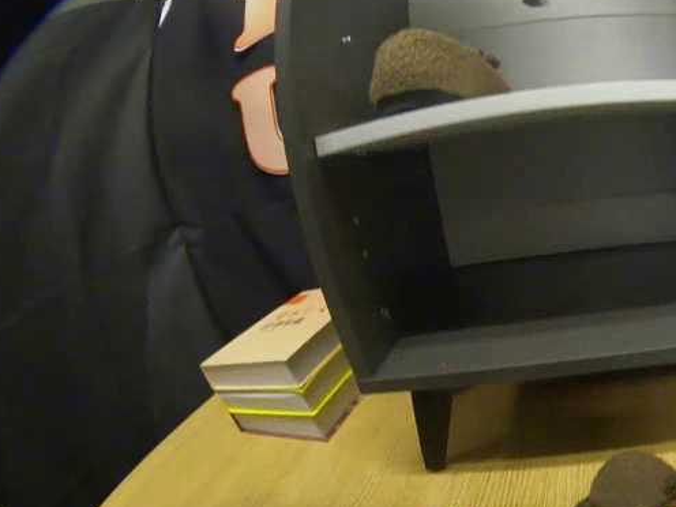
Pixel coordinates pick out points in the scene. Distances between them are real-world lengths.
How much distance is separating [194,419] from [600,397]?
0.597 m

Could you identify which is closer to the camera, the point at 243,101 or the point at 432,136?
the point at 432,136

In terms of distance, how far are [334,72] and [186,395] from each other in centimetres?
83.4

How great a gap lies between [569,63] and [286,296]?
27.70 inches

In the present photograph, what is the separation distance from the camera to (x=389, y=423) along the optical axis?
0.462 metres

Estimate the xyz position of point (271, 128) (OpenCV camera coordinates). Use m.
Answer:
(-0.152, -0.273, 0.846)

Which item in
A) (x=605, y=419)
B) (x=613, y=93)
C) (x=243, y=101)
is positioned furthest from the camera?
(x=243, y=101)

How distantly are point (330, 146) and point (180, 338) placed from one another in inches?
30.60

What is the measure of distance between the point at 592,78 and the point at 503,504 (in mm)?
527

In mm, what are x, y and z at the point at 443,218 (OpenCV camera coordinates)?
(130, -50, 550)

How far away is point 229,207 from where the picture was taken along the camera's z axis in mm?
945

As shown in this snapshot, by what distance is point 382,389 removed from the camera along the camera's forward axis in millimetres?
318

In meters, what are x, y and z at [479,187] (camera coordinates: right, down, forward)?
(0.165, -0.094, 0.524)

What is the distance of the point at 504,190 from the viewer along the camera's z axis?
0.512 meters

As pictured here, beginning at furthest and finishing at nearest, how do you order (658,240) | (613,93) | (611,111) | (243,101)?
(243,101) > (658,240) > (611,111) > (613,93)

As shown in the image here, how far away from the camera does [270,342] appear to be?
52.3 centimetres

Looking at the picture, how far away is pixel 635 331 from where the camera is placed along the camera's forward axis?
10.07 inches

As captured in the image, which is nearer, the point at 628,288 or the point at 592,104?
the point at 592,104

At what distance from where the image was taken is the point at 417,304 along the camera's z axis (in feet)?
1.398

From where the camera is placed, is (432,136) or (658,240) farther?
(658,240)

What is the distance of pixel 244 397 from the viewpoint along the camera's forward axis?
51.9 centimetres

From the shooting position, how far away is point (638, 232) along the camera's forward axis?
0.447 metres

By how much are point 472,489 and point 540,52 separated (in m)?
0.546
